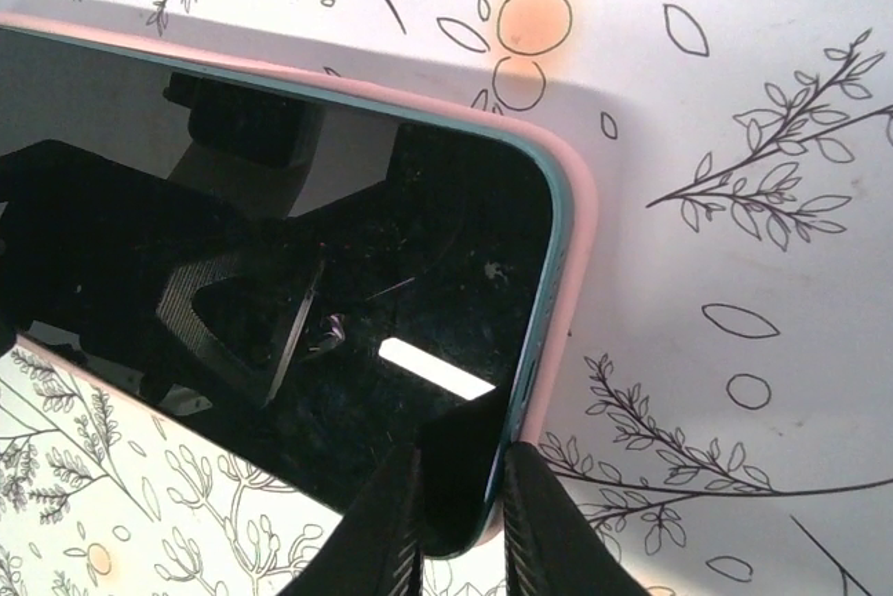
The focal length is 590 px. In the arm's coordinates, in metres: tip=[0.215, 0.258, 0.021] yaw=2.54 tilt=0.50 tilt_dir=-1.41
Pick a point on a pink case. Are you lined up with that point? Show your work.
Pink case: pixel (145, 44)
Going straight down, the gripper lands at: (491, 457)
Offset right in the image ~ -0.081 m
Offset up in the image ~ 0.081 m
Image right, in the arm's axes = (cos(yaw), sin(yaw)) = (cos(2.54), sin(2.54)) = (-0.824, 0.566)
Image up, in the arm's axes = (-sin(yaw), cos(yaw)) = (-0.566, -0.824)
Move = offset right * image right + offset up * image up = -0.081 * (-0.824, 0.566) + 0.081 * (-0.566, -0.824) = (0.021, -0.113) m
New position = tip + move = (0.215, 0.258) + (0.021, -0.113) = (0.236, 0.145) m
Length of the move = sqrt(0.021**2 + (-0.113)**2) = 0.115 m
Lined up (within 0.02 m)? 0.115 >= 0.02, so no
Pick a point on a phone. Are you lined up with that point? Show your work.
Phone: pixel (274, 240)
Going straight down, the gripper lands at: (491, 457)
Offset right in the image ~ -0.045 m
Offset up in the image ~ 0.037 m
Image right, in the arm's axes = (cos(yaw), sin(yaw)) = (cos(2.54), sin(2.54)) = (-0.824, 0.566)
Image up, in the arm's axes = (-sin(yaw), cos(yaw)) = (-0.566, -0.824)
Move = offset right * image right + offset up * image up = -0.045 * (-0.824, 0.566) + 0.037 * (-0.566, -0.824) = (0.016, -0.056) m
New position = tip + move = (0.215, 0.258) + (0.016, -0.056) = (0.231, 0.202) m
Length of the move = sqrt(0.016**2 + (-0.056)**2) = 0.058 m
Lined up (within 0.02 m)? 0.058 >= 0.02, so no
